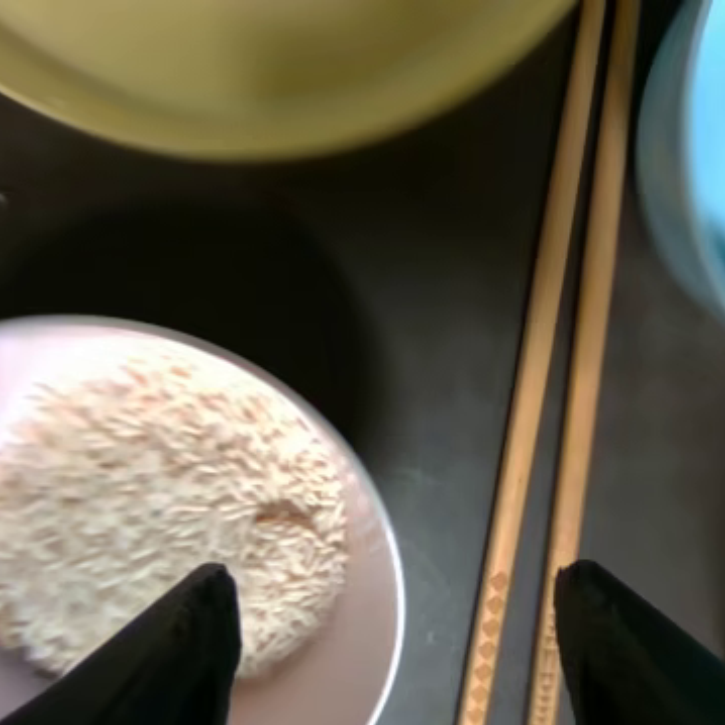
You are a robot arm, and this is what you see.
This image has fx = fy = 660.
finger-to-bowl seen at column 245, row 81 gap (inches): 5
